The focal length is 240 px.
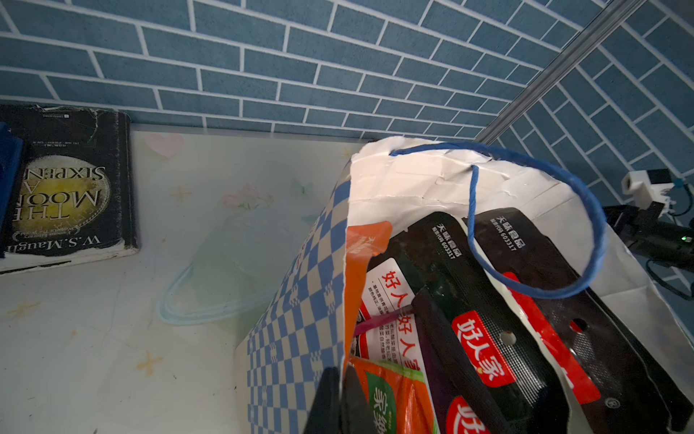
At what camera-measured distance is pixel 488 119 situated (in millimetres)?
681

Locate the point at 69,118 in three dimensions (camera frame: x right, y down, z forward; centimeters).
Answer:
(-37.3, -14.9, 33.5)

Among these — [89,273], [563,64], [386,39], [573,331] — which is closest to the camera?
[573,331]

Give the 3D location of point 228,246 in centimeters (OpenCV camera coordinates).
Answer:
(-16.2, 1.9, 35.4)

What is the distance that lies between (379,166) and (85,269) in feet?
1.181

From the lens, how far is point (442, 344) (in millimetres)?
158

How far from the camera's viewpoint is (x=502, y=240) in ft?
0.588

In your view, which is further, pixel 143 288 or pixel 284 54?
pixel 284 54

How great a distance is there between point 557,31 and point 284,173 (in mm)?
618

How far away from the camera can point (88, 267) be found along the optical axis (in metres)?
0.286

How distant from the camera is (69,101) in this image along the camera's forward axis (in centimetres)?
34.9

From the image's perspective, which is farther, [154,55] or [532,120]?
[532,120]

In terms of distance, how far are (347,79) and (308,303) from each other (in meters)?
0.453

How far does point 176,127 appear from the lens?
41.0cm

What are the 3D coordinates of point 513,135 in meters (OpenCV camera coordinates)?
(0.492, -0.255, 0.683)

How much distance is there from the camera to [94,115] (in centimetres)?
34.9

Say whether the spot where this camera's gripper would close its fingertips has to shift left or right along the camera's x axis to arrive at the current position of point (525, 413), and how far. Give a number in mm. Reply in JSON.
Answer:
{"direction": "right", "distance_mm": 106}

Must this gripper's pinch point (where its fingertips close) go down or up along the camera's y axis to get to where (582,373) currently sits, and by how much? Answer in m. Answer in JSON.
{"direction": "down", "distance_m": 0.028}

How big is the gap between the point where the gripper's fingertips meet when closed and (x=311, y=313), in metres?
0.024

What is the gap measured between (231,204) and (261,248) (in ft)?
0.275

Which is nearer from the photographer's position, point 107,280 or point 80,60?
point 107,280

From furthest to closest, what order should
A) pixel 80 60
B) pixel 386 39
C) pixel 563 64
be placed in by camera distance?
pixel 563 64
pixel 386 39
pixel 80 60

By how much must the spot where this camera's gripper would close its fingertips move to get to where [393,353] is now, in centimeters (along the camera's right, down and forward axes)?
(4.2, 3.6, 9.2)

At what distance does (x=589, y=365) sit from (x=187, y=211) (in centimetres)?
44.1

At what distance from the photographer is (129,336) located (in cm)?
27.4

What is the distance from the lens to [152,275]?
1.004 feet

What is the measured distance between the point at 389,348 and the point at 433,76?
0.521 meters
